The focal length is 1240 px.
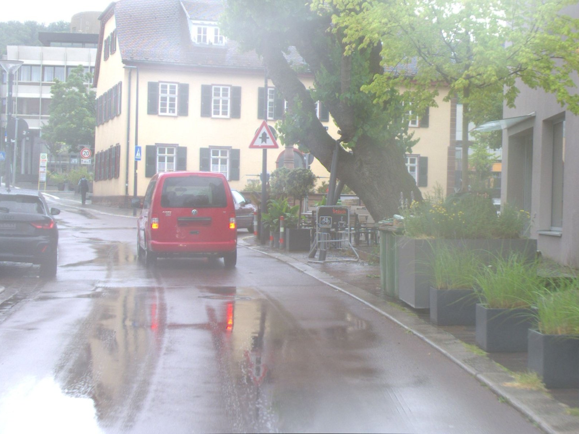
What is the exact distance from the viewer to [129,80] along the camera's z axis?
62.3 m

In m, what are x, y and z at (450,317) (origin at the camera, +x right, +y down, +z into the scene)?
(1.78, 1.10, 13.66)

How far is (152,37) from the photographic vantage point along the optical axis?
61.5 m

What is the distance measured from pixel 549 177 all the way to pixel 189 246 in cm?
854

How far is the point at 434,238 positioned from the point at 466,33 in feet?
8.48

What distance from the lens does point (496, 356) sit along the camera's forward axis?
11070 millimetres

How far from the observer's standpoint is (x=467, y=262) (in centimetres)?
1379

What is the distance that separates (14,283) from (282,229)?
11608mm

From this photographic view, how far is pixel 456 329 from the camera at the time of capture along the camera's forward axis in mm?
13238

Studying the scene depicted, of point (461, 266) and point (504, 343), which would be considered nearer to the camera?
point (504, 343)

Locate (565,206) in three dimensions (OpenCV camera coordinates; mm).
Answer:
(5895, -227, 26442)

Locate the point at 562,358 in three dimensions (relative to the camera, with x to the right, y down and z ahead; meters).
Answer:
(2.01, 1.04, 9.12)

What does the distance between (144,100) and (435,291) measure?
46592 mm

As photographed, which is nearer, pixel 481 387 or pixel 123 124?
pixel 481 387

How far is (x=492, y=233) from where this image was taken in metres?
15.0

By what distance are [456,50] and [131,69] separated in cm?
4660

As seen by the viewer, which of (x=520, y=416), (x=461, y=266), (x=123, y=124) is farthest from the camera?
(x=123, y=124)

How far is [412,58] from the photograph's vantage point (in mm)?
15700

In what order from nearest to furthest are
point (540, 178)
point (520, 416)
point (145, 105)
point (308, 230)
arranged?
point (520, 416)
point (308, 230)
point (540, 178)
point (145, 105)

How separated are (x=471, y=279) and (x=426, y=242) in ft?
3.88

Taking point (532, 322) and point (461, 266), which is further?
point (461, 266)

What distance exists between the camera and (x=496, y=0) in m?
14.0

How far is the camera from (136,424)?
8.10 m
